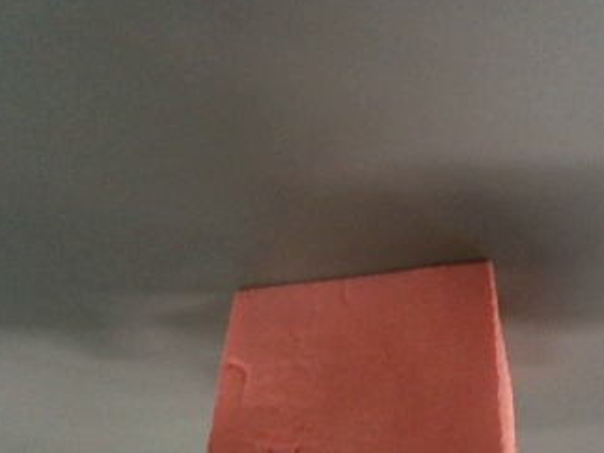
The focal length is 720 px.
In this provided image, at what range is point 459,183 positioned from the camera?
14.1 cm

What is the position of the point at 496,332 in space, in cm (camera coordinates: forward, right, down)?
(14.6, 4.1, 2.2)

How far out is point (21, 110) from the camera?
0.465ft

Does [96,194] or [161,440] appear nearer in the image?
[96,194]

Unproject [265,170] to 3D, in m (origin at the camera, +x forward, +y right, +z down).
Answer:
(0.145, -0.007, -0.011)

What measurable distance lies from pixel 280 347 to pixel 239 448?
2.4 centimetres

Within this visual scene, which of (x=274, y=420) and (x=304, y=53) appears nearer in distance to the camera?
(x=304, y=53)

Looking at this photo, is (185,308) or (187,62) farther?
(185,308)

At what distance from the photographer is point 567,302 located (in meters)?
0.163

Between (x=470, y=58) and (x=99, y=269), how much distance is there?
10.0 centimetres

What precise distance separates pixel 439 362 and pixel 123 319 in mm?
85

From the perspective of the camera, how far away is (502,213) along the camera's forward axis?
0.476ft

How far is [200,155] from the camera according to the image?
0.144 metres

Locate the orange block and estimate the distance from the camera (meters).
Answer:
(368, 440), 0.136 meters

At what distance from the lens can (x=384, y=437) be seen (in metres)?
0.135

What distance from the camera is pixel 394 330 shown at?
0.497 feet

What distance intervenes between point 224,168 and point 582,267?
8.0cm

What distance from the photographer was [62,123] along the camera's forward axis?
143 millimetres
